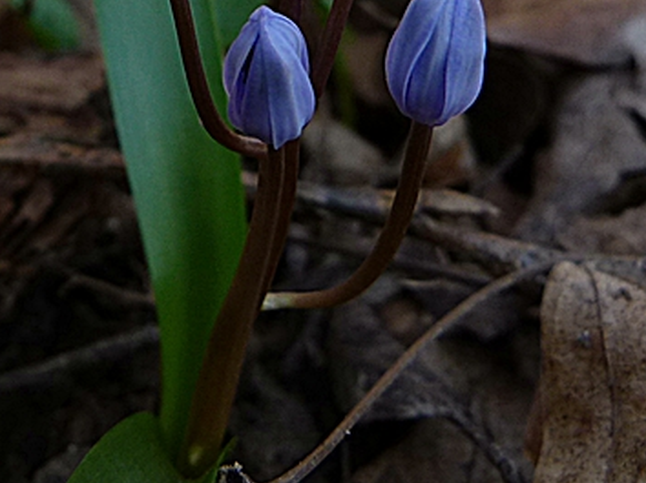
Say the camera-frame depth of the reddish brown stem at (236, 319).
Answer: 12.1 cm
